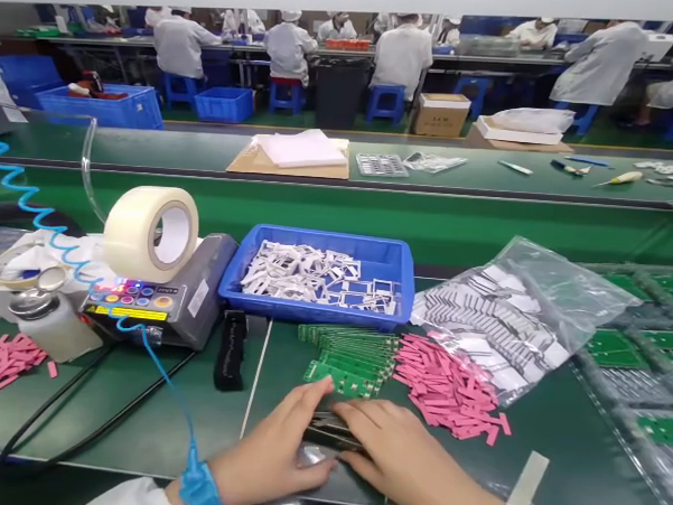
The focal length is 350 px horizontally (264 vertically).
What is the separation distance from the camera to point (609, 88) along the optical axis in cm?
334.8

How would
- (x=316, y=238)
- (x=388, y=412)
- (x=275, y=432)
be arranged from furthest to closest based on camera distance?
(x=316, y=238) > (x=388, y=412) > (x=275, y=432)

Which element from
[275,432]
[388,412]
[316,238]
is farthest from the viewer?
[316,238]

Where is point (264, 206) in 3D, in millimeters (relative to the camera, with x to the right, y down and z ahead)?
(-302, -256, 1405)

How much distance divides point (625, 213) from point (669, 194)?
11.6 centimetres

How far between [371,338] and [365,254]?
0.180 metres

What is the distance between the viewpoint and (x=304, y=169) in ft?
2.871

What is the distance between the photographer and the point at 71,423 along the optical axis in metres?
0.387

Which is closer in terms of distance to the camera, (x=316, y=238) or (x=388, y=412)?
(x=388, y=412)

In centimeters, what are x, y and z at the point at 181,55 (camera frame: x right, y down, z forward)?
(-148.5, -252.0, 296.5)

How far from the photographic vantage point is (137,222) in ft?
0.964

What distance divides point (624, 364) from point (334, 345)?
1.206 ft

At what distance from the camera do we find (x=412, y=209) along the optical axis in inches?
45.49

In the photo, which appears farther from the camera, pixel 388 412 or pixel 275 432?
pixel 388 412

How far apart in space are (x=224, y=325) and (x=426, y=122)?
333.3 cm

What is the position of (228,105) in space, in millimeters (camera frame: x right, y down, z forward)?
(-1111, -2009, 3291)

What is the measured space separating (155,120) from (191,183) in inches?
45.90

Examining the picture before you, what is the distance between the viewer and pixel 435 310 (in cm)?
52.7

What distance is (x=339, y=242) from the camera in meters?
0.582

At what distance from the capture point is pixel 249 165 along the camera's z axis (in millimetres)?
898

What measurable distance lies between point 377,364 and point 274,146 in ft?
2.711

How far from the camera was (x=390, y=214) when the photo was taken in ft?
4.073
